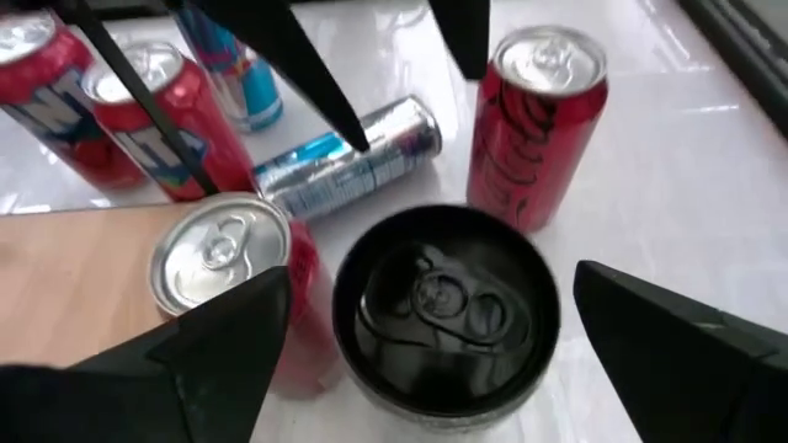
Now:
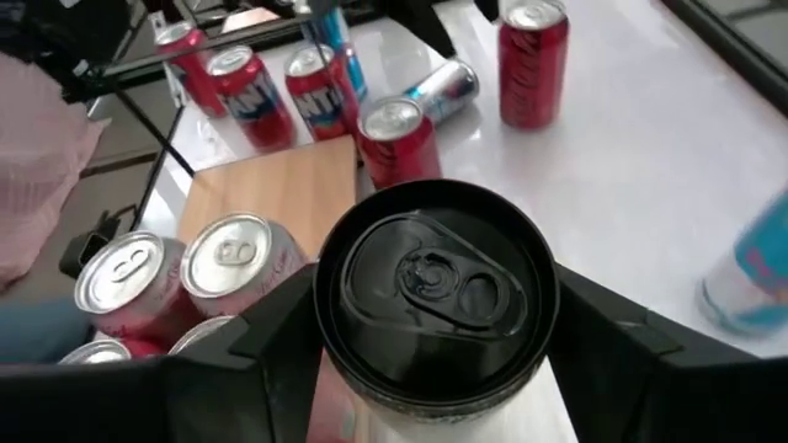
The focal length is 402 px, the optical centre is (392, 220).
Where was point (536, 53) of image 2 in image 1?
[541, 135]
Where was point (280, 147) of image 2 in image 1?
[123, 185]
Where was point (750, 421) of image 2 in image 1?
on the gripper
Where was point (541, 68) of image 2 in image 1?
[544, 158]
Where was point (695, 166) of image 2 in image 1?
hidden
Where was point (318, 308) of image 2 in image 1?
on the gripper
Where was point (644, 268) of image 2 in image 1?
out of view
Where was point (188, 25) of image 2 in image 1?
out of view
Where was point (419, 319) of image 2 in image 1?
moved
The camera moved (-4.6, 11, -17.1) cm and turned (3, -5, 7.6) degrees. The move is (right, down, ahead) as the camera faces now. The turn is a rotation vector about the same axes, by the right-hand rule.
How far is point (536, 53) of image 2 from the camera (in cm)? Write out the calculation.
Same point in image 1: (541, 135)
Lens distortion: small
With the camera's turn undone = (541, 135) rotated by (-3, 5, -7.6) degrees = (569, 132)
Shift in y = 132 - 53 = 79 px
Pixels from centre = 132 - 220 = -88 px
Depth = (focal length * move down - pixels from centre * move ahead) / shift = (402 * 11 - (-88) * (-17.1)) / 79 = (4422 - 1504.8) / 79 = 2917.2 / 79 = 36.9 cm
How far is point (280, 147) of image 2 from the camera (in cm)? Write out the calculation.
Same point in image 1: (123, 185)
Lens distortion: small
With the camera's turn undone = (123, 185) rotated by (-3, 5, -7.6) degrees = (170, 239)
Shift in x = 170 - 280 = -110 px
Pixels from centre = 170 - 392 = -222 px
Depth = (focal length * move right - pixels from centre * move ahead) / shift = (402 * (-4.6) - (-222) * (-17.1)) / (-110) = (-1849.2 - 3796.2) / (-110) = -5645.4 / (-110) = 51.3 cm
